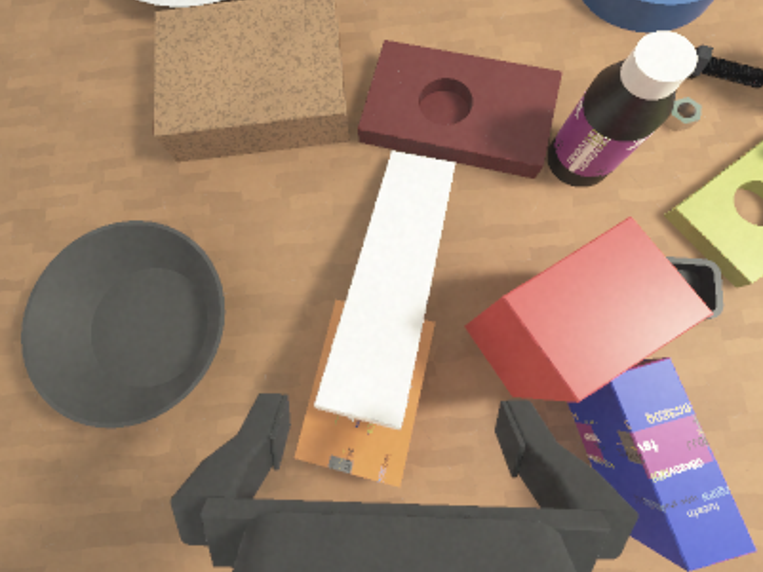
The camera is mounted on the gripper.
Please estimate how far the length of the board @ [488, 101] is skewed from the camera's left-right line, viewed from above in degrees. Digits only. 14
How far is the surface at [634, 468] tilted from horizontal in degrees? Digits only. 89
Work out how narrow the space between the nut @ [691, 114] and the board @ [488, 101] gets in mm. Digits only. 81
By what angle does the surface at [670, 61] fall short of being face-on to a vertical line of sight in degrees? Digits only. 0
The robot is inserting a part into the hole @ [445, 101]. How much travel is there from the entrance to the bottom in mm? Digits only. 13
